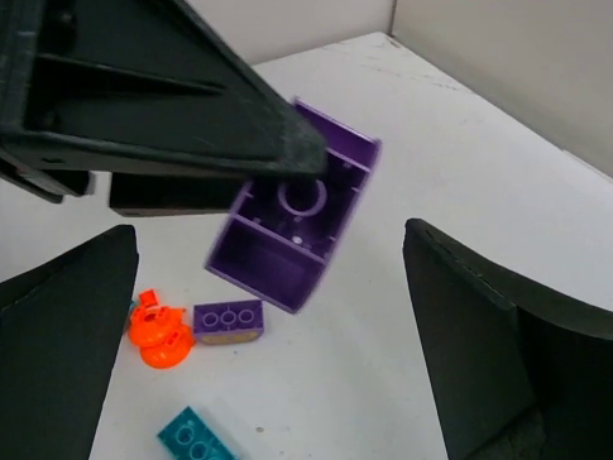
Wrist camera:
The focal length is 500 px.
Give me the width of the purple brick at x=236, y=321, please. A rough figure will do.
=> 4 centimeters
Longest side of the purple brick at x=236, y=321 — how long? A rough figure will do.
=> 6 centimeters
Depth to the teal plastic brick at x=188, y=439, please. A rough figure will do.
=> 37 centimeters
